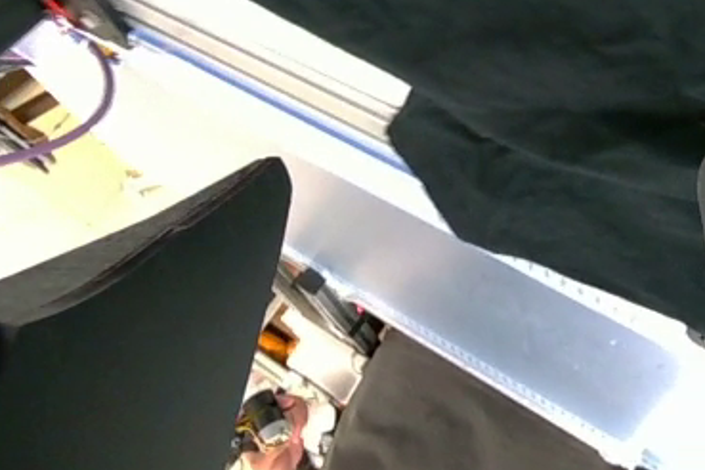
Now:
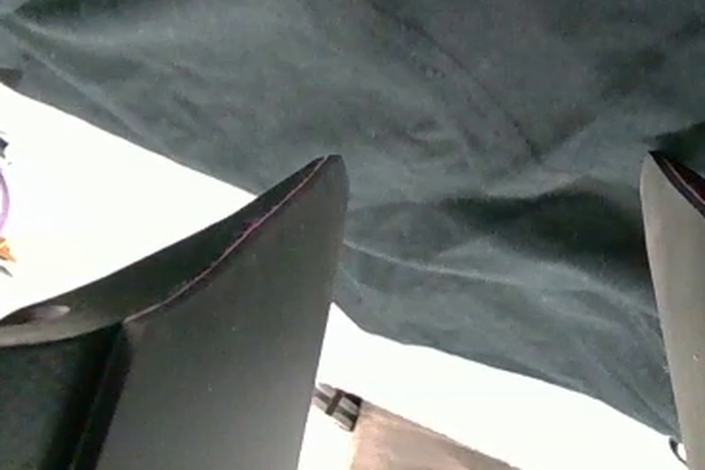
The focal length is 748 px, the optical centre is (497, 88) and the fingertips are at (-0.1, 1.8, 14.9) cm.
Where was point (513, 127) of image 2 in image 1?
out of view
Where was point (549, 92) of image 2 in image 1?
out of view
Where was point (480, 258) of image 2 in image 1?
[625, 163]
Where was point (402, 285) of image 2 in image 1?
[513, 195]
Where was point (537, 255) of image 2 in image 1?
[685, 162]
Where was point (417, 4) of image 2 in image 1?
out of view
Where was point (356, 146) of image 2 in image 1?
[539, 51]
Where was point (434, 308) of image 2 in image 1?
[539, 218]
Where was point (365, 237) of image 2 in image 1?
[516, 137]
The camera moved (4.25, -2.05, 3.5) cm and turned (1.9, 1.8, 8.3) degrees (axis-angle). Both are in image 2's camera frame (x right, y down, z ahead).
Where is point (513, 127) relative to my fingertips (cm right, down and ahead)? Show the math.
Match in image 1: out of view, so can't triangulate
Depth by eye ≈ 16.2 cm
Right of the camera = (x − centre x) × depth / focal length = (513 − 497) × 16.2 / 748 = 0.3 cm
Down from the camera = (y − centre y) × depth / focal length = (127 − 88) × 16.2 / 748 = 0.8 cm
Offset = (right, down, depth) − fingertips = (0.3, 0.8, 16.2) − (-0.1, 1.8, 14.9) = (0.4, -1.0, 1.3) cm
Between the fingers? no
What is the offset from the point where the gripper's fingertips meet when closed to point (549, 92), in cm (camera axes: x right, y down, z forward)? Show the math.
Match in image 1: out of view, so can't triangulate
Depth by eye ≈ 14.7 cm
Right of the camera = (x − centre x) × depth / focal length = (549 − 497) × 14.7 / 748 = 1.0 cm
Down from the camera = (y − centre y) × depth / focal length = (92 − 88) × 14.7 / 748 = 0.1 cm
Offset = (right, down, depth) − fingertips = (1.0, 0.1, 14.7) − (-0.1, 1.8, 14.9) = (1.1, -1.7, -0.2) cm
Between the fingers? maybe
